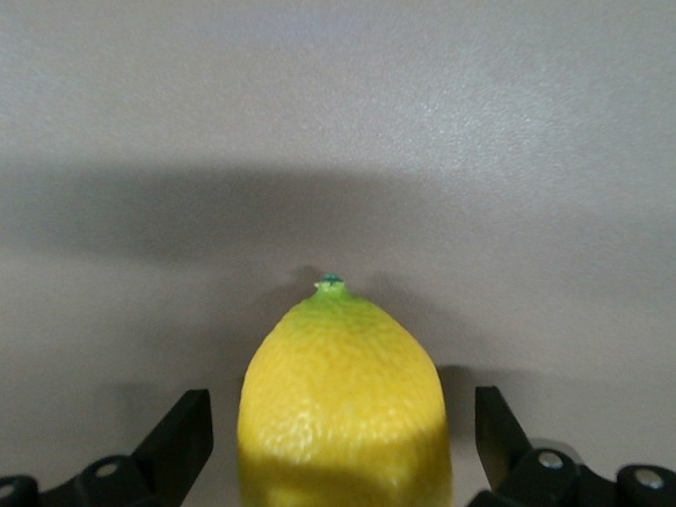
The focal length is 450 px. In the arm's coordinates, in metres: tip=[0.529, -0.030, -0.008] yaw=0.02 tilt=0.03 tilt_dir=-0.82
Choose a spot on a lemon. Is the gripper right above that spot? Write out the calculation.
Lemon: at (344, 403)
Going straight down, the gripper lands at: (344, 393)
Gap right in the picture ≈ 0.003 m
Gap up in the picture ≈ 0.026 m (measured in the arm's xy plane; from this camera angle, the point appears below the landing spot)
Picture right, in the arm's axes = (cos(yaw), sin(yaw)) = (cos(0.02), sin(0.02)) = (1.000, 0.020)
Picture up, in the arm's axes = (-sin(yaw), cos(yaw)) = (-0.020, 1.000)
Move = gap right × picture right + gap up × picture up = 0.003 × (1.000, 0.020) + 0.026 × (-0.020, 1.000) = (0.002, 0.026) m
Goal = tip + move = (0.529, -0.030) + (0.002, 0.026) = (0.531, -0.004) m
Distance to move = √(0.002² + 0.026²) = 0.026 m
Lined up (within 0.02 m)? 0.026 ≥ 0.02, so no
